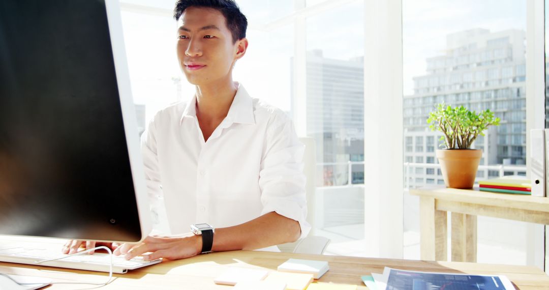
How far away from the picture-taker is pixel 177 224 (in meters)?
1.56

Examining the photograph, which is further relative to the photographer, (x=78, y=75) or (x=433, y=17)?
(x=433, y=17)

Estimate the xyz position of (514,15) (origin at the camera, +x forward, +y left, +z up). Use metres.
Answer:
(2.16, -1.29, 0.70)

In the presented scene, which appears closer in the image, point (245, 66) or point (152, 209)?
point (152, 209)

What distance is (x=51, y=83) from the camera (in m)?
0.59

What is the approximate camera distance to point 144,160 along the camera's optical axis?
158 centimetres

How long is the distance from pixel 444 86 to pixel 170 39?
2.24m

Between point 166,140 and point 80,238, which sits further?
point 166,140

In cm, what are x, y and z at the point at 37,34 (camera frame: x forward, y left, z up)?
(58, 34, 16)

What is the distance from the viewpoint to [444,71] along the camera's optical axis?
8.27 ft

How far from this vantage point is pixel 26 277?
72cm

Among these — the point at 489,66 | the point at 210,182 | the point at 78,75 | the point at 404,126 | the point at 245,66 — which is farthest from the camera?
the point at 245,66

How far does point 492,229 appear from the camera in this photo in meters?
2.32

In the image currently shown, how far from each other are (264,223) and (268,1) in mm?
3120

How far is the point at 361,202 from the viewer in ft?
10.3

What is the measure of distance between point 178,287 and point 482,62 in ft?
7.33

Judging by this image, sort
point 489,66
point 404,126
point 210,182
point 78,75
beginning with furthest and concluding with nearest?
1. point 404,126
2. point 489,66
3. point 210,182
4. point 78,75

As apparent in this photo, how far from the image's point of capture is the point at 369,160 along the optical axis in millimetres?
2807

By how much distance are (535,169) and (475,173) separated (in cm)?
30

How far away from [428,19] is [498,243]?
4.69 feet

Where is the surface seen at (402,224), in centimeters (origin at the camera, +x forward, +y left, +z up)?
(271, -86, -53)

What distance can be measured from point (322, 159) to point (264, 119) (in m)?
2.17

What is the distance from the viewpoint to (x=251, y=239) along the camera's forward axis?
1048mm
